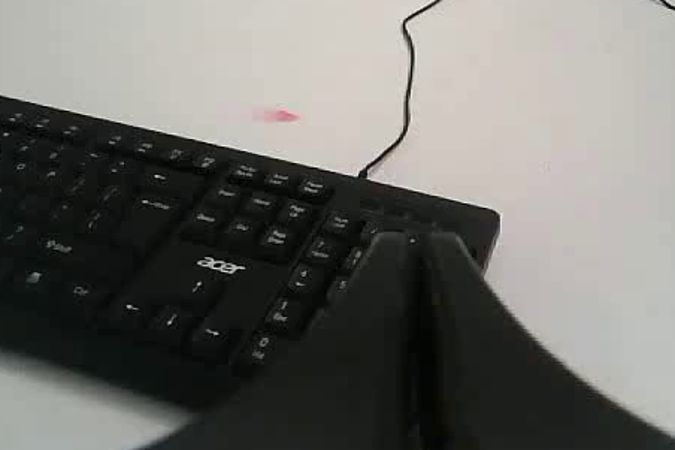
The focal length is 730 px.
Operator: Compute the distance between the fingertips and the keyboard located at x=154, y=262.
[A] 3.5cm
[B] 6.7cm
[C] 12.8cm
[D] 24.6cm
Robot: D
